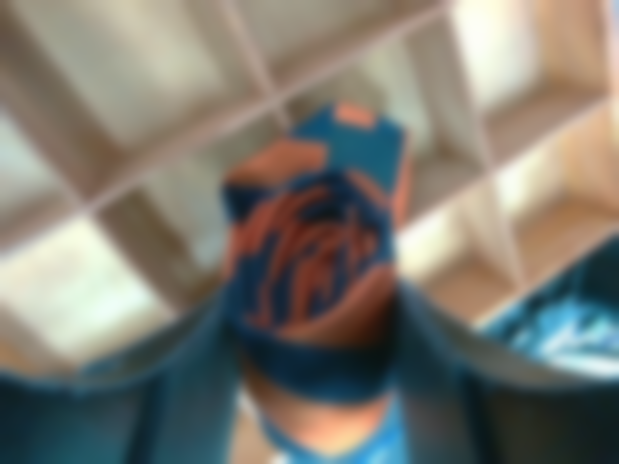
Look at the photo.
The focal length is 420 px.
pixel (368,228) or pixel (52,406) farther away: pixel (368,228)
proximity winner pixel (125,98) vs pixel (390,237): pixel (390,237)
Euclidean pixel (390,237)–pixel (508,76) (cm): 17.7
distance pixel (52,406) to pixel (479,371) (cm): 5.9
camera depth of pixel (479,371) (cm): 6.7
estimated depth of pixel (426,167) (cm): 24.2
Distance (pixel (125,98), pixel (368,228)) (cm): 12.9
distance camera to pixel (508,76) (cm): 24.6
